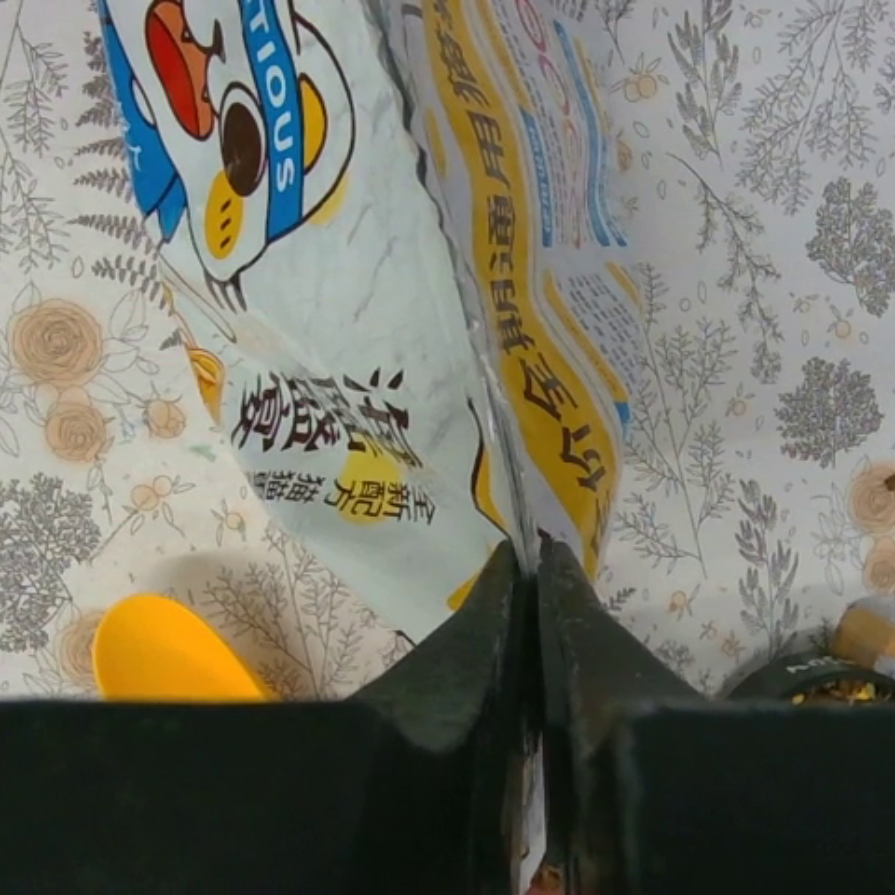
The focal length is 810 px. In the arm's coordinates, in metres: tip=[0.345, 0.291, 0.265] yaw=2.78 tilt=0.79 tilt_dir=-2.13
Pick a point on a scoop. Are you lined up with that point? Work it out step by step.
Scoop: pixel (166, 660)
Going straight down, the gripper lands at: (442, 439)
Offset right in the picture ≈ -0.128 m
Offset up in the picture ≈ -0.094 m
Picture right, in the arm's axes = (cos(yaw), sin(yaw)) = (cos(2.78), sin(2.78)) = (-0.935, 0.354)
Picture up, in the arm's axes = (-sin(yaw), cos(yaw)) = (-0.354, -0.935)
Move = offset right × picture right + offset up × picture up = -0.128 × (-0.935, 0.354) + (-0.094) × (-0.354, -0.935) = (0.153, 0.043) m
Goal = tip + move = (0.345, 0.291) + (0.153, 0.043) = (0.498, 0.334) m
Length of the move = √(0.153² + 0.043²) = 0.159 m
Lined up (within 0.02 m)? 0.159 ≥ 0.02, so no
